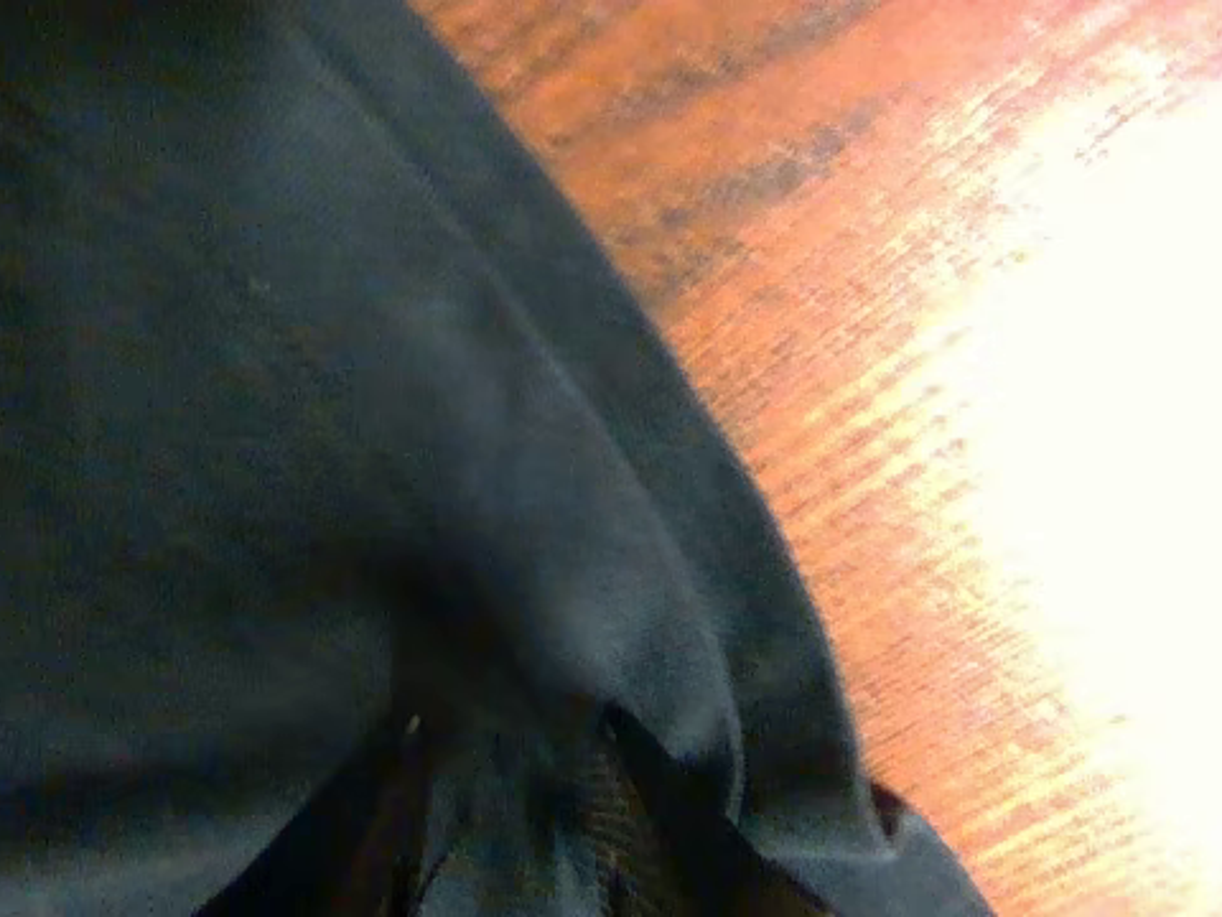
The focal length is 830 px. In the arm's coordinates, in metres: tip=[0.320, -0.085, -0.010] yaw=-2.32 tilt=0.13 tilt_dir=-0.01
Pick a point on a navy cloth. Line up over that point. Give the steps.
Navy cloth: pixel (199, 411)
Where the gripper would land: (507, 742)
Offset right in the picture ≈ -0.035 m
Offset up in the picture ≈ 0.039 m
Picture right, in the arm's axes = (cos(yaw), sin(yaw)) = (cos(-2.32), sin(-2.32)) = (-0.681, -0.732)
Picture up, in the arm's axes = (-sin(yaw), cos(yaw)) = (0.732, -0.681)
Move = offset right * picture right + offset up * picture up = -0.035 * (-0.681, -0.732) + 0.039 * (0.732, -0.681) = (0.052, -0.001) m
Goal = tip + move = (0.320, -0.085) + (0.052, -0.001) = (0.372, -0.086) m
Length of the move = sqrt(0.052^2 + (-0.001)^2) = 0.052 m
Already lined up (within 0.02 m)? 0.052 >= 0.02, so no
